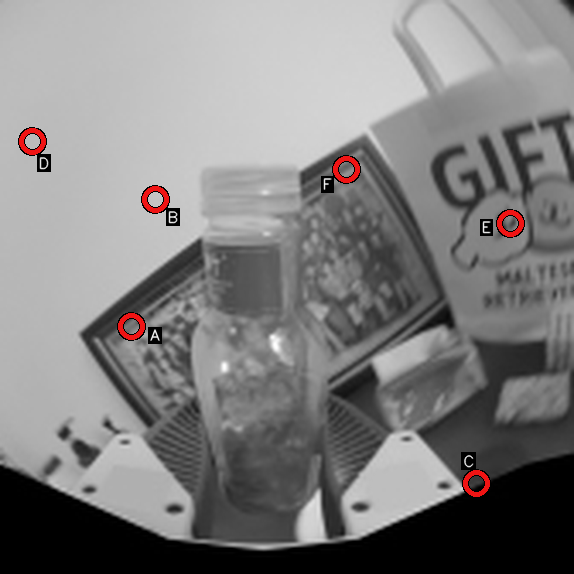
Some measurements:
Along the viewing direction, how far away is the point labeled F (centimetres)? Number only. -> 44.6
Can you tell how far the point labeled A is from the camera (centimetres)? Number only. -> 45.9
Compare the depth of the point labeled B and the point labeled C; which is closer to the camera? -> point labeled C
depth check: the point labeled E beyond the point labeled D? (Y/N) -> N.
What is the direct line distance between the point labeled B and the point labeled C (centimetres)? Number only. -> 60.4
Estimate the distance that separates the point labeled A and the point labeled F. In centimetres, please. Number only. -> 44.4
